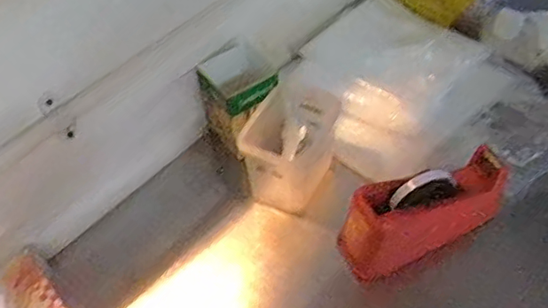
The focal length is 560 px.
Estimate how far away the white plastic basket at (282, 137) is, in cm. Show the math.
Edge pixels: (328, 90), (254, 199)
True size ≈ 17.2 cm
Apparent size = √((328 - 254)² + (199 - 90)²) = 132 px
Distance = focal length · true size / apparent size = 560 · 17.2 / 132 = 73.0 cm
